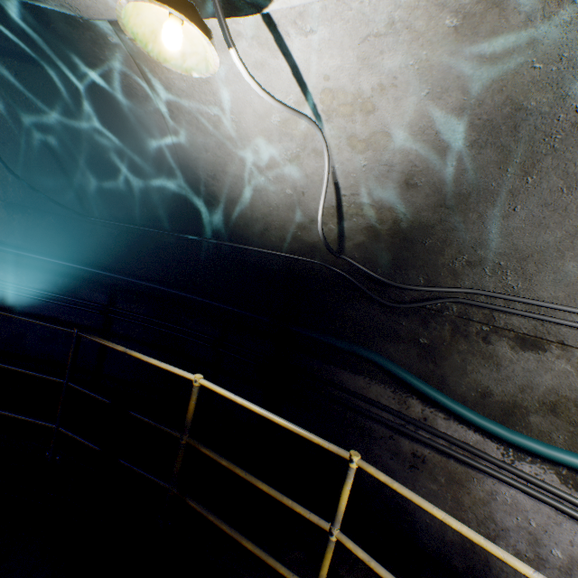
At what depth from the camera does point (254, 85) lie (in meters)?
1.88

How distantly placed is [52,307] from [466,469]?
5.37 meters

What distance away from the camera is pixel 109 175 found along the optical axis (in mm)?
3631

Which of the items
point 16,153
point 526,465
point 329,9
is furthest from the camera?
point 16,153

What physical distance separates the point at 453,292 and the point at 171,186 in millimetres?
3357

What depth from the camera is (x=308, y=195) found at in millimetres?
2984

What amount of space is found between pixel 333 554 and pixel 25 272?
503 cm

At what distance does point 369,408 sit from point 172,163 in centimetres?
357

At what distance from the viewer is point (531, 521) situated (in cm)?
234

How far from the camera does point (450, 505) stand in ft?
8.79

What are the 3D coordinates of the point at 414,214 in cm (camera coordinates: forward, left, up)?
(257, -111, 66)

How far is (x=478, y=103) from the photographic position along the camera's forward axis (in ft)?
6.02

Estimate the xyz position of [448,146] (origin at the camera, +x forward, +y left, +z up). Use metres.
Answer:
(2.12, -1.17, 1.04)

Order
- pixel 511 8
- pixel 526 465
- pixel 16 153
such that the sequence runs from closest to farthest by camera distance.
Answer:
pixel 511 8 < pixel 526 465 < pixel 16 153

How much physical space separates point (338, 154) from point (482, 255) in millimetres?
1498

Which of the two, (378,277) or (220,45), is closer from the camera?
(220,45)

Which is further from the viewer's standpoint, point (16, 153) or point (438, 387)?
point (16, 153)

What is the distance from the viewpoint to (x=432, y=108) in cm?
198

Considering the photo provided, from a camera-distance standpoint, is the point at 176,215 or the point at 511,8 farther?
the point at 176,215

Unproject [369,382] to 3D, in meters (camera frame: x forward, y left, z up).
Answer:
(3.12, -0.87, -1.01)

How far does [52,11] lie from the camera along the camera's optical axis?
2.32 metres

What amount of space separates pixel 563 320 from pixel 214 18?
3.23 meters

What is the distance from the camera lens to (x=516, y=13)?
142 cm
